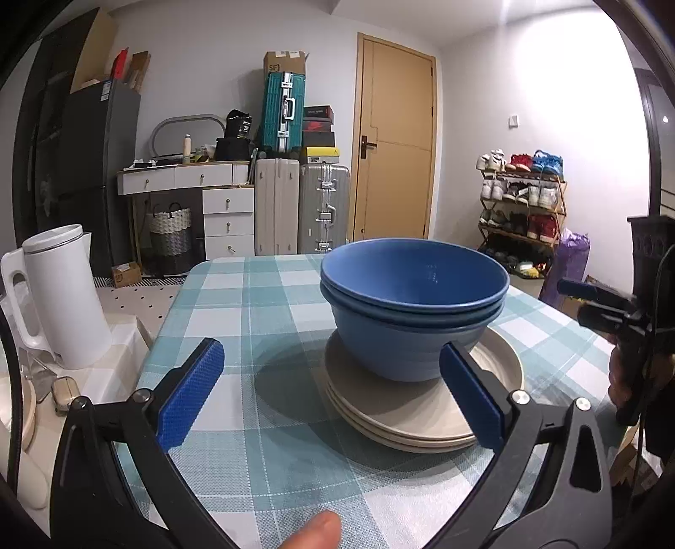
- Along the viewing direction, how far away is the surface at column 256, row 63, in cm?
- 196.0 cm
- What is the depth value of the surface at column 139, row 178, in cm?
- 155.1 cm
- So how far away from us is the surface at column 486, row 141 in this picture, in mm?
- 2159 mm
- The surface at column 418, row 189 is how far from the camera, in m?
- 2.876 m
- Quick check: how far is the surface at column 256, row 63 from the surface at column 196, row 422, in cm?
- 288.8 cm
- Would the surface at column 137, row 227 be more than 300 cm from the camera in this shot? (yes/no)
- No
